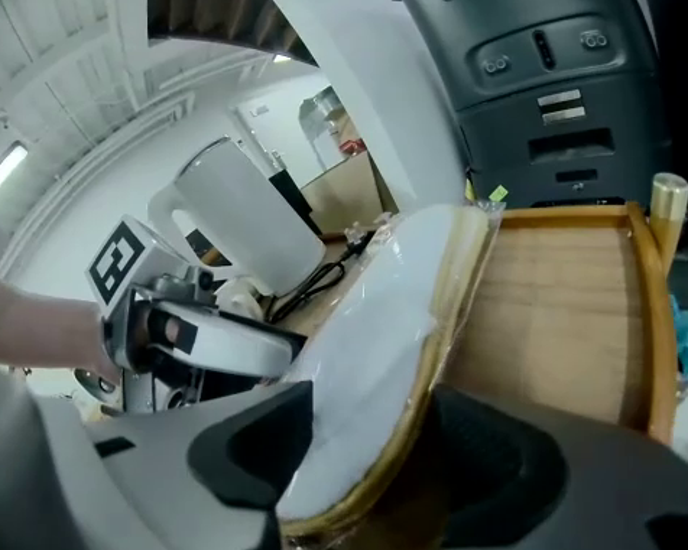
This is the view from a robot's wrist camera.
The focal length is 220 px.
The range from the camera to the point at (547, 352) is 8 cm.
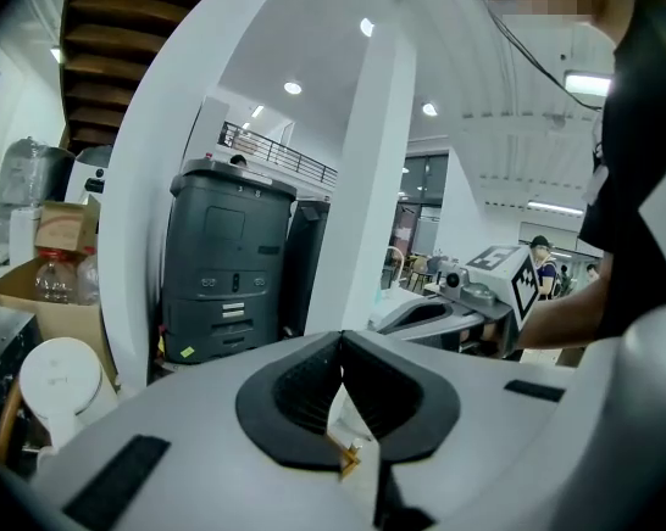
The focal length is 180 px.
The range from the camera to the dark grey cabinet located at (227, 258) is 71 cm.
